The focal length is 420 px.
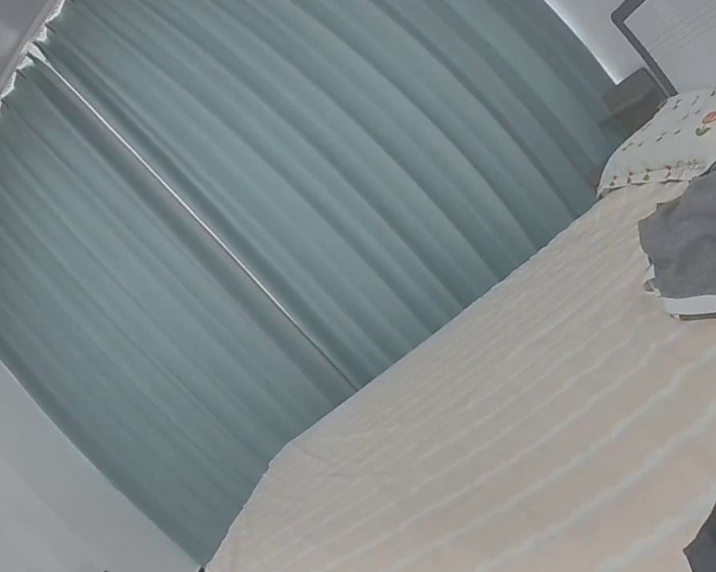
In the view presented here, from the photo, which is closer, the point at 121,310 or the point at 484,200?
the point at 484,200

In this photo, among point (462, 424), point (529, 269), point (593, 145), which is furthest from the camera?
point (593, 145)

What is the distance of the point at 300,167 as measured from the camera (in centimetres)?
179.5

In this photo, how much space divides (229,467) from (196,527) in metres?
0.583

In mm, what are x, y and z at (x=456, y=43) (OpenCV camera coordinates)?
(397, -1000, 1662)

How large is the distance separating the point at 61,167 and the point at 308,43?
1368 millimetres

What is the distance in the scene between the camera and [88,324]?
2029mm

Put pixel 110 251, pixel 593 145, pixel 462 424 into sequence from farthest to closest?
1. pixel 110 251
2. pixel 593 145
3. pixel 462 424

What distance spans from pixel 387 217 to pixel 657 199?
1.047 meters

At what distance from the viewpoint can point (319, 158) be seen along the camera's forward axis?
70.15 inches

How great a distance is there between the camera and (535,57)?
163.7 centimetres

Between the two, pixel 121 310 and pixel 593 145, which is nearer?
pixel 593 145

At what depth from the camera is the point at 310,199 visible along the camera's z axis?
5.928 ft

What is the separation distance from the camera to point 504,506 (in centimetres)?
41.9

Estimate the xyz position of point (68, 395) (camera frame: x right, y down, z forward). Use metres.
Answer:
(-1.744, 0.562, 2.115)

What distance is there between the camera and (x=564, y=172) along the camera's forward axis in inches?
65.88

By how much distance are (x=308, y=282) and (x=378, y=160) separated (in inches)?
23.35

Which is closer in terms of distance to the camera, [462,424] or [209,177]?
[462,424]

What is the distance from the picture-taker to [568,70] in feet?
5.338

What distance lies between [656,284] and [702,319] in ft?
0.322

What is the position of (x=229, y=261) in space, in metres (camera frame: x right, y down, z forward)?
(-0.576, -0.128, 1.887)

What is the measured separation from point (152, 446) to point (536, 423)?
2.237m

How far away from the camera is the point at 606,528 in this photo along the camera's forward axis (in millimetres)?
296
